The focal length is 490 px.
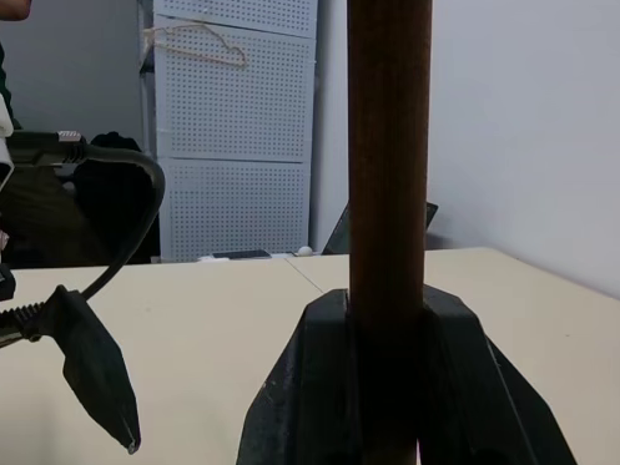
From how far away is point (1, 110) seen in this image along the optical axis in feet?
0.542

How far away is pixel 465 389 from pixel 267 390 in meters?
0.027

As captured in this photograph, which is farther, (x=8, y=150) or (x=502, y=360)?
(x=8, y=150)

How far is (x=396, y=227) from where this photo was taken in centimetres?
7.4

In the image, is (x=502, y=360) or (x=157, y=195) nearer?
(x=502, y=360)

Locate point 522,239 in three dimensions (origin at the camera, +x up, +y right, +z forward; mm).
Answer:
(-13, 356, 813)

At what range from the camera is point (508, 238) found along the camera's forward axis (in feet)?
2.755

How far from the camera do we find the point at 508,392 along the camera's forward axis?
0.063 metres

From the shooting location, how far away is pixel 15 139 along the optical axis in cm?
18.2

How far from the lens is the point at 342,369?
2.58 inches

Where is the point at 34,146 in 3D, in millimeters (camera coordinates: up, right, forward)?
(31, -101, 186)

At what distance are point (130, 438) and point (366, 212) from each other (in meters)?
0.131

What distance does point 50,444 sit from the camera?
308 mm

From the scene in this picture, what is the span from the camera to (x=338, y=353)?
0.223 feet

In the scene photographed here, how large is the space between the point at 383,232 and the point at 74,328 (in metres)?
0.162

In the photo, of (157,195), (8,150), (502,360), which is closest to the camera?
(502,360)

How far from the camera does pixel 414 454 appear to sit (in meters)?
0.081

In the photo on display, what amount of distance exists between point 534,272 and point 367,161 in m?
0.783

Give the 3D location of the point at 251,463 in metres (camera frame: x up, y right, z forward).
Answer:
(-0.028, -0.007, 0.059)

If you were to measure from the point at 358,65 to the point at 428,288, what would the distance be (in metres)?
0.040

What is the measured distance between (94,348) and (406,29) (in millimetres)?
161

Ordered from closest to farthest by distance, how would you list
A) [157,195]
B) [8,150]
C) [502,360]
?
[502,360] → [8,150] → [157,195]
